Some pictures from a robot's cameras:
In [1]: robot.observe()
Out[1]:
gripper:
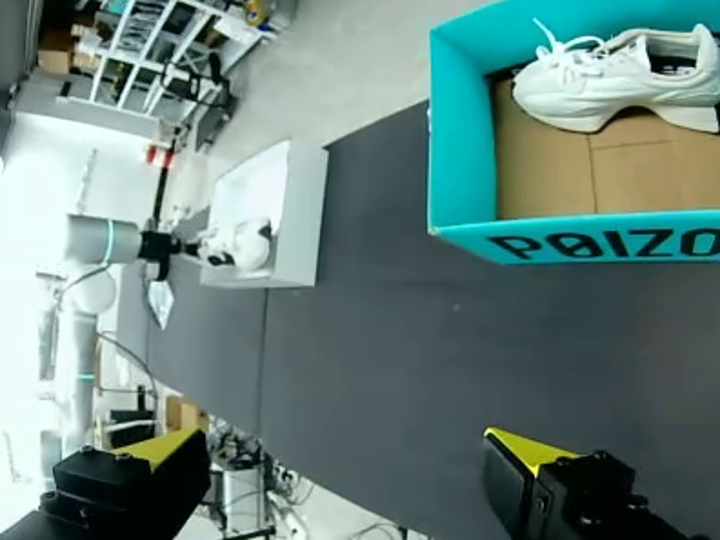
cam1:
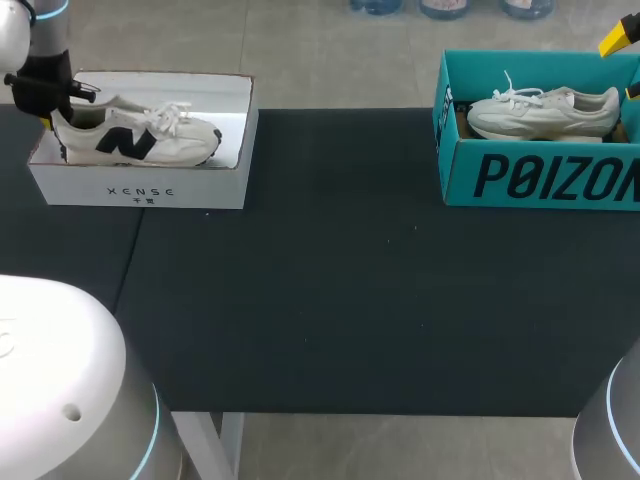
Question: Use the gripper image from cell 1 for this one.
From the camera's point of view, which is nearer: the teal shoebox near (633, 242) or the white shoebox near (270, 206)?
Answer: The teal shoebox

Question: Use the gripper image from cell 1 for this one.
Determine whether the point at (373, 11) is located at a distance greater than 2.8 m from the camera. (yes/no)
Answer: No

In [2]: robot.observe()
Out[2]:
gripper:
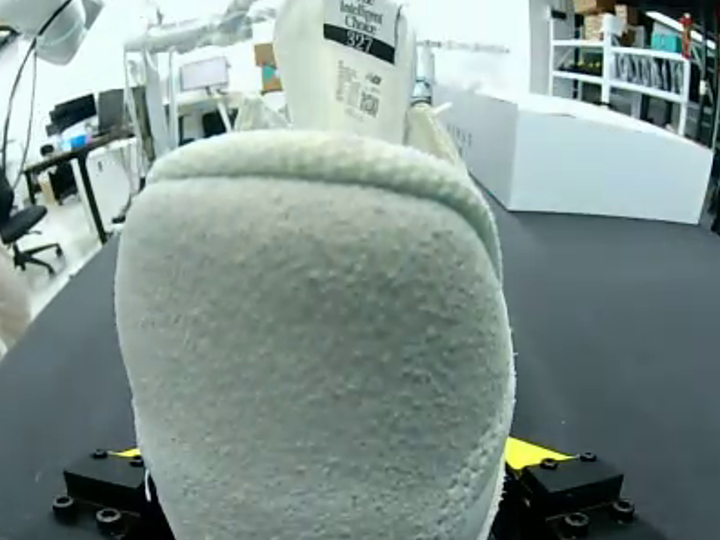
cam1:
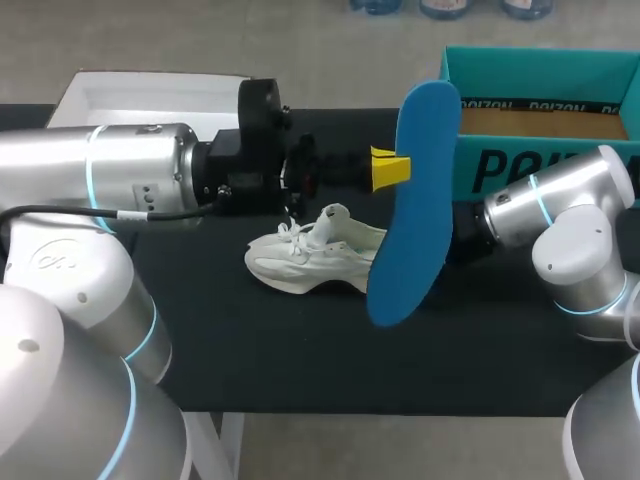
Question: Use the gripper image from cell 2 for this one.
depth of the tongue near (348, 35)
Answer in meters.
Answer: Approximately 0.12 m

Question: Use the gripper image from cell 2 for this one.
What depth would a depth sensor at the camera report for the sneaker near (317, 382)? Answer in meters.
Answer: Approximately 0.05 m

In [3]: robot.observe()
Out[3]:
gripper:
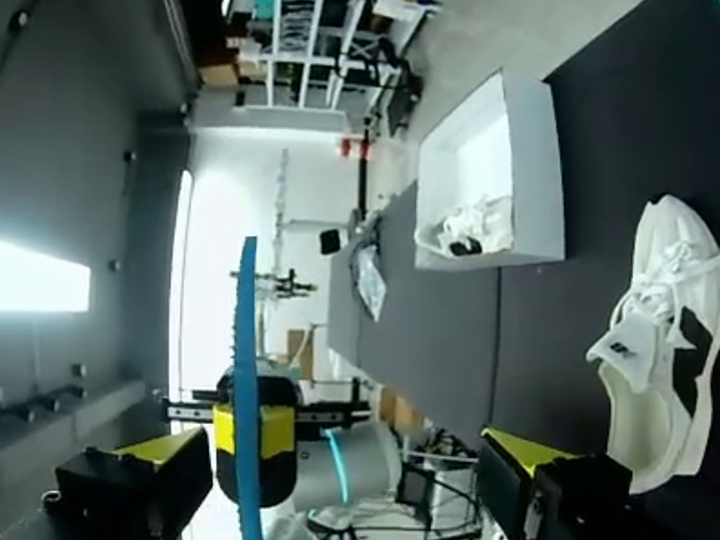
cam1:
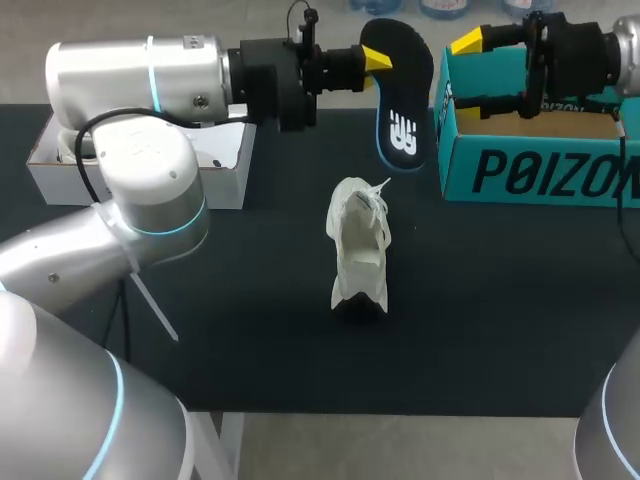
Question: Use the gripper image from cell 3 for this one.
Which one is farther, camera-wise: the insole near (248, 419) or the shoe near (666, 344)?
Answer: The shoe

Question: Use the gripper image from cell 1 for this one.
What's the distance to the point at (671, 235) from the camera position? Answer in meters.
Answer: Approximately 0.25 m

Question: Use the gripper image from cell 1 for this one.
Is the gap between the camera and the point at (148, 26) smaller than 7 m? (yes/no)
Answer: Yes

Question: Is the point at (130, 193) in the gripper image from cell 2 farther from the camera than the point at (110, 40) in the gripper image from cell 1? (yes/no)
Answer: No

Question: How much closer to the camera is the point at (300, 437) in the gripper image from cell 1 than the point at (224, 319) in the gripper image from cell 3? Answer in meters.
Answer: 3.80 m

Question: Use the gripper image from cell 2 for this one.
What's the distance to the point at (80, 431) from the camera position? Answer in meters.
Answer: Approximately 0.13 m

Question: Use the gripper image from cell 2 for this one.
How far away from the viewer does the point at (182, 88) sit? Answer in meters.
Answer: Approximately 3.76 m

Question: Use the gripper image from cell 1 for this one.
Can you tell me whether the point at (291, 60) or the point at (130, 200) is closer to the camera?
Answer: The point at (291, 60)

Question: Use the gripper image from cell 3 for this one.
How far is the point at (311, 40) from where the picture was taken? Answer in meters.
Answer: Approximately 3.37 m

